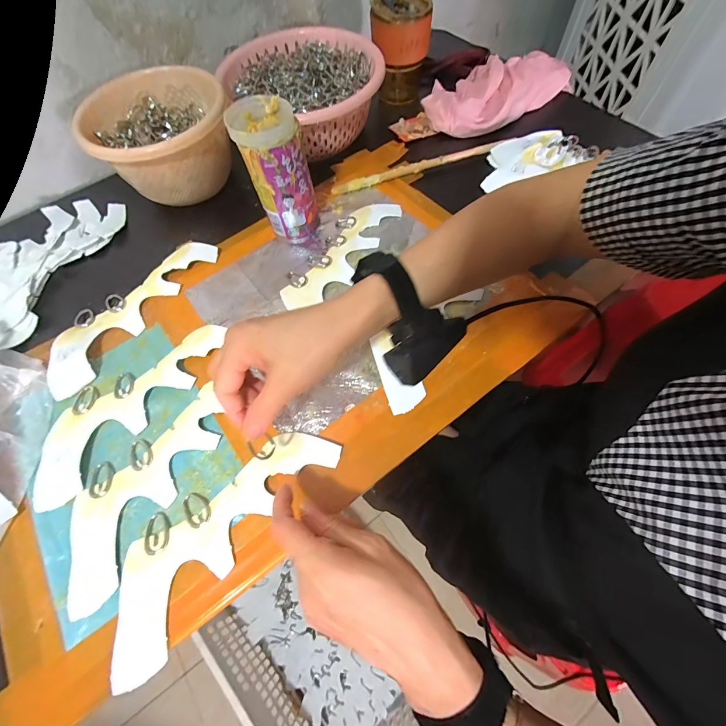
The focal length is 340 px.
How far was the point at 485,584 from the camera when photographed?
43.6 centimetres

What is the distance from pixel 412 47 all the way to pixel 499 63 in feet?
0.425

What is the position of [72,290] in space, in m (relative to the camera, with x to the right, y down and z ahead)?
(-0.363, -0.090, 0.430)

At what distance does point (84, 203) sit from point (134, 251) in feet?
0.420

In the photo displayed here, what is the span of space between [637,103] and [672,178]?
58.5 cm

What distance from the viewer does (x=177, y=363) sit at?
360 millimetres

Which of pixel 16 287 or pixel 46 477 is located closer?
pixel 46 477

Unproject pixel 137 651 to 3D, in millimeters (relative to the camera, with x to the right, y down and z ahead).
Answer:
(-169, 216, 258)

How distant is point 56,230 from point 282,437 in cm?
43.4

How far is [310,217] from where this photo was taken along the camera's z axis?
0.418m

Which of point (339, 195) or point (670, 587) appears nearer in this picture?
point (670, 587)

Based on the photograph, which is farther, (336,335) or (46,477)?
(46,477)

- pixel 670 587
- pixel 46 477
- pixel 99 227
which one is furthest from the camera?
pixel 99 227

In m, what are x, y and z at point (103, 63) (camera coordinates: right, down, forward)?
(-0.323, -0.373, 0.429)

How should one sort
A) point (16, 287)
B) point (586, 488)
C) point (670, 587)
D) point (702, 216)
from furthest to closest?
1. point (16, 287)
2. point (586, 488)
3. point (702, 216)
4. point (670, 587)

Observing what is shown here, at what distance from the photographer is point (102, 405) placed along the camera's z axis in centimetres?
34.8

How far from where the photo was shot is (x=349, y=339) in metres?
0.251

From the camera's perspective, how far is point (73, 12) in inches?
15.38

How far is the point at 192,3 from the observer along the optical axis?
43.5 centimetres

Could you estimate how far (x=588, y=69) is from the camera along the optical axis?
626mm

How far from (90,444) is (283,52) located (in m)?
0.583

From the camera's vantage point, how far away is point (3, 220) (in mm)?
469

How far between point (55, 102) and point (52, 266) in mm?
207
